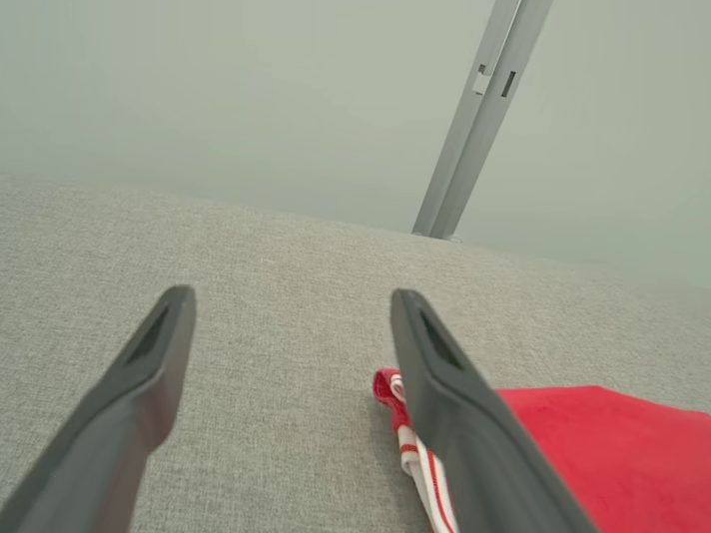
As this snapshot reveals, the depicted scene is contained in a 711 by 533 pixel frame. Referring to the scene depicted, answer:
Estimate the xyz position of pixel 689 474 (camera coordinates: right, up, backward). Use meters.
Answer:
(0.159, -0.100, -0.254)

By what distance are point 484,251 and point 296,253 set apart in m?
0.206

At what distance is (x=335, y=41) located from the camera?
0.662m

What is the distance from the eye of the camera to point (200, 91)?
66.4 cm

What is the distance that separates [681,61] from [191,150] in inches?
27.75

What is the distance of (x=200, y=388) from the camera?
236 mm

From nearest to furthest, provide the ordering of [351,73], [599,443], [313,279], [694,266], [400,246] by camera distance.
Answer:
1. [599,443]
2. [313,279]
3. [400,246]
4. [351,73]
5. [694,266]

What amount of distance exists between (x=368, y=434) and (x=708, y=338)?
349 mm

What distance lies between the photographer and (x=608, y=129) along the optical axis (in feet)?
2.579

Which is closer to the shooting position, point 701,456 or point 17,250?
point 701,456

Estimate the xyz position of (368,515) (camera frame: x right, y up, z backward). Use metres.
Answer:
(0.006, -0.107, -0.209)

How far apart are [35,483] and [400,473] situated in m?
0.199

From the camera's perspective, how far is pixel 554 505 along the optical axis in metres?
0.065

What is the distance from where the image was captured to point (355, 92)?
70.0cm

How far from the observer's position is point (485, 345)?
0.338 metres

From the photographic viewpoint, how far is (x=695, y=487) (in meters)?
0.248

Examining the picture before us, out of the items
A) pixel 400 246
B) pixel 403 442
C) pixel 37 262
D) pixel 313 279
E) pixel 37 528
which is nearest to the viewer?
pixel 37 528

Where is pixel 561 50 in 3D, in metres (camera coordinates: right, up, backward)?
(0.278, 0.296, -0.718)

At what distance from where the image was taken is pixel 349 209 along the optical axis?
78.6cm

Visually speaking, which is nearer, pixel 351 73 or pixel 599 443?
pixel 599 443

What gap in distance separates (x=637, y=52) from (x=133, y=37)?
691mm

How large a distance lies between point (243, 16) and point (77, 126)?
288 mm

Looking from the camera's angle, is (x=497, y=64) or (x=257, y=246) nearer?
(x=257, y=246)
